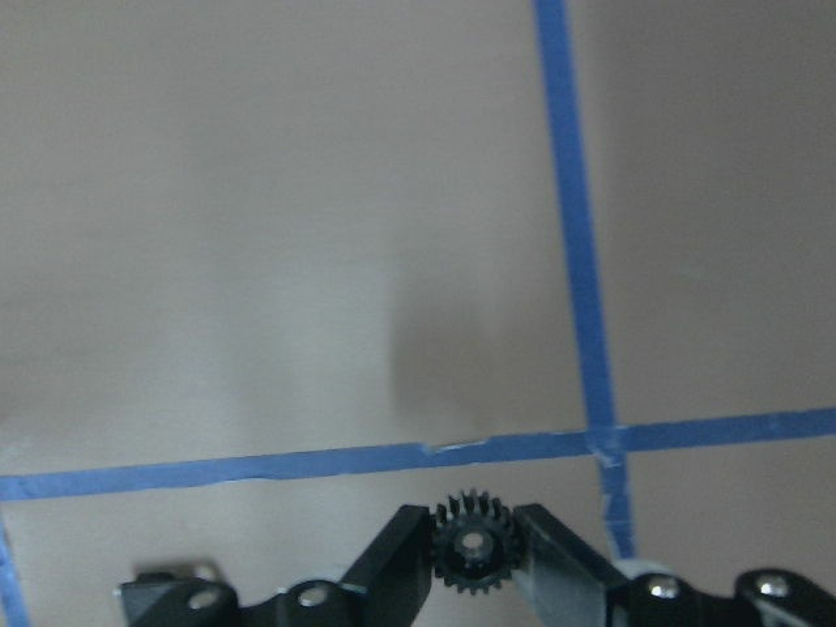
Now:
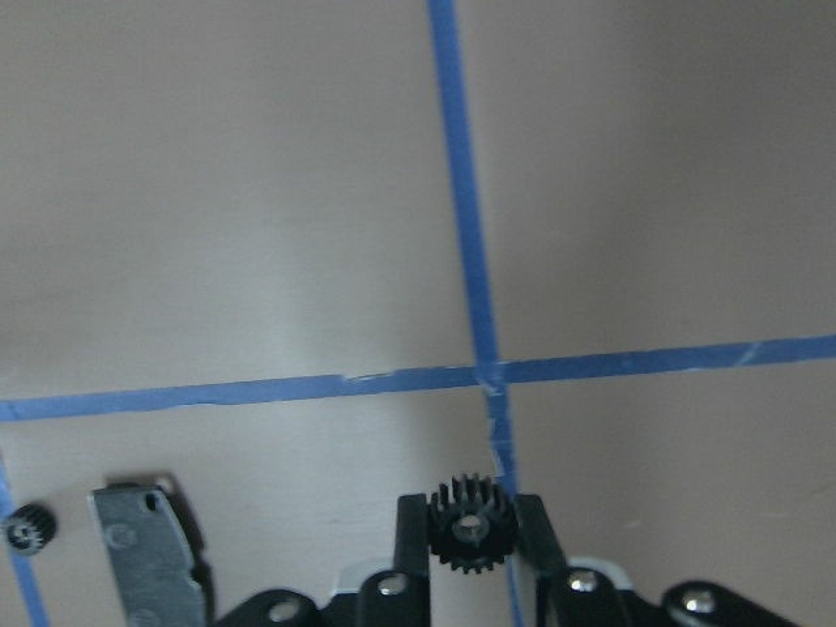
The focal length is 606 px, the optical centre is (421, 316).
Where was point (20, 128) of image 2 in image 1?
out of view
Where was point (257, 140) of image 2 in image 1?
[200, 210]
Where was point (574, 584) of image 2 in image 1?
on the gripper
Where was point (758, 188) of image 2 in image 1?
[760, 276]
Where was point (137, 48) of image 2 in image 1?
[70, 108]
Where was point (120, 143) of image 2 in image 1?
[49, 209]
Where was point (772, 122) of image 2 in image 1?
[775, 203]
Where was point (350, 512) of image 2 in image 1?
out of view
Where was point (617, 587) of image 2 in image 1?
on the gripper
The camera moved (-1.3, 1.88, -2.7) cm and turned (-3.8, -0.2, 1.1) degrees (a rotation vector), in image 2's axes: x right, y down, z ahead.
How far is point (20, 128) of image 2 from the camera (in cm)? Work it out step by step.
In image 1: out of view, so can't triangulate
Depth ≈ 24.0 cm
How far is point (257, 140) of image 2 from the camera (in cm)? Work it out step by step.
In image 1: (200, 210)
Lens distortion: small
With the camera's turn undone = (200, 210) rotated by (3.8, 0.2, -1.1) degrees = (197, 173)
Disparity in x = 197 − 257 = -60 px
Pixels from centre = 197 − 421 = -224 px
Depth = (focal length × move right − pixels from centre × move ahead) ÷ disparity = (606 × (-1.3) − (-224) × (-2.7)) ÷ (-60) = (-787.8 − 604.8) ÷ (-60) = -1392.6 ÷ (-60) = 23.2 cm
